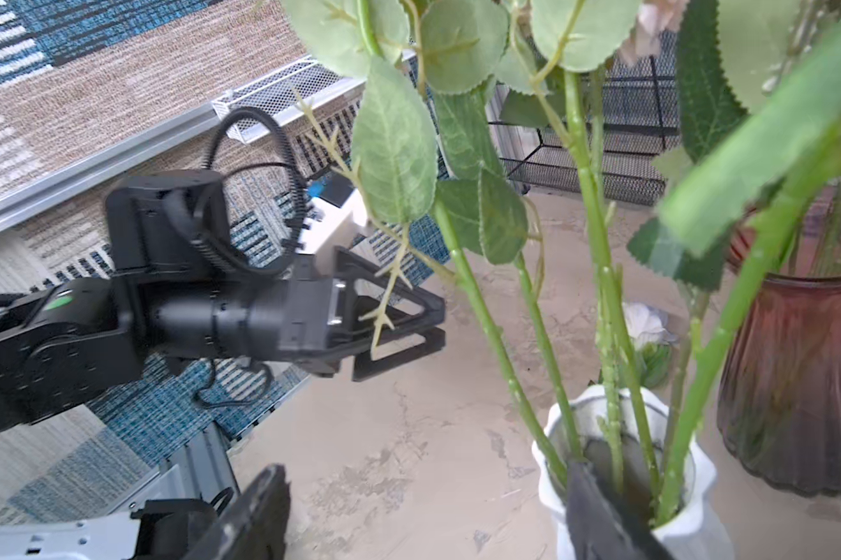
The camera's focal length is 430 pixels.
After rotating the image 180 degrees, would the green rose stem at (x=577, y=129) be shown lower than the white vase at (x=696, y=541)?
Yes.

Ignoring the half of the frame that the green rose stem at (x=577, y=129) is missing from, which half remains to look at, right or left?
Right.

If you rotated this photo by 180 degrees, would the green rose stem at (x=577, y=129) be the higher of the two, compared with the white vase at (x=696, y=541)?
No.

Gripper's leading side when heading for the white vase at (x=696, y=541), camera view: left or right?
Right.

